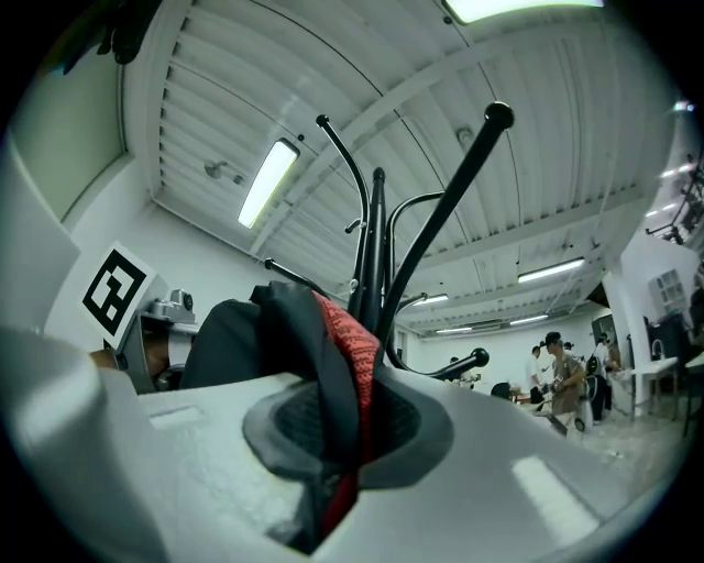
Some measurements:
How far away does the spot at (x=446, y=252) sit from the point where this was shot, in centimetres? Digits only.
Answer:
221.5
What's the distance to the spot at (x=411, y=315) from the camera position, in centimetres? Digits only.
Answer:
411.4
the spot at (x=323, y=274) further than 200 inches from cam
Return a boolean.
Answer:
false
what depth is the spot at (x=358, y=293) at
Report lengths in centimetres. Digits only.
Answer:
17.6
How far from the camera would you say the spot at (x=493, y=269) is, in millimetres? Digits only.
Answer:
2407
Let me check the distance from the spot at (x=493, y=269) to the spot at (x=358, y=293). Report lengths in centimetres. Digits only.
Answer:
331.9
